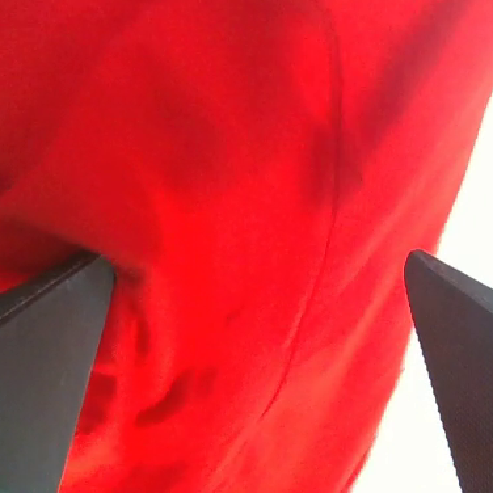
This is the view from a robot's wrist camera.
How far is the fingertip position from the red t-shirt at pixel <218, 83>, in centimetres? Estimated at 5.2 centimetres.
